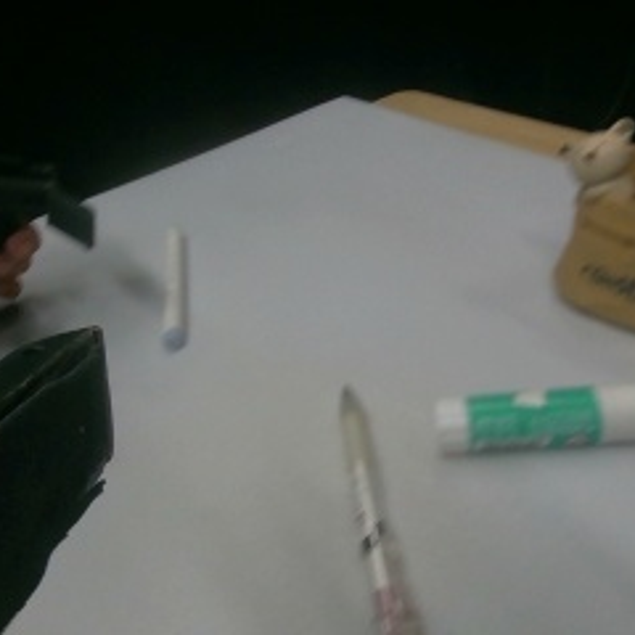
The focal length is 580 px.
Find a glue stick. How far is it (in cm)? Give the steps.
Location: (578, 416)
Edge pixels: (549, 390), (553, 446)
Span in pixels = sqrt((553 - 549)**2 + (446 - 390)**2) = 56 px
Real span ~ 2.4 cm
Distance from the camera = focal length * real span / span in pixels = 580 * 2.4 / 56 = 24.9 cm
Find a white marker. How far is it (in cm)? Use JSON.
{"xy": [175, 242], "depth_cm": 44.9}
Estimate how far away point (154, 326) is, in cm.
38.2
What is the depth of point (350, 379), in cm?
31.6
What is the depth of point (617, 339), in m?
0.309
